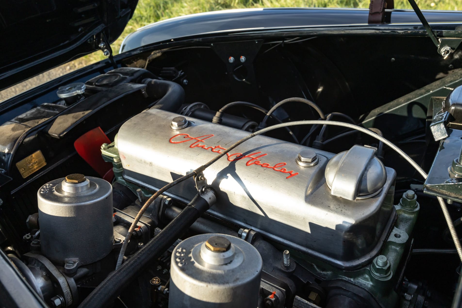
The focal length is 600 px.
In this image, the depth of the surface at 378,88 is roughly 40.8 inches.
The camera's distance to the brass data plate at 31,164 is greater than its distance to the cylindrical alloy canister at 76,219 by 6.5 inches.
The distance of the surface at 408,48 from the radiator hose at 165,94 is about 15.8 inches.
Looking at the radiator hose at 165,94 and the surface at 65,238, the camera sits closer to the surface at 65,238.
Relative to the camera, the surface at 408,48 sits at a depth of 37.6 inches.
In this image, the depth of the surface at 342,79 is roughly 41.8 inches.
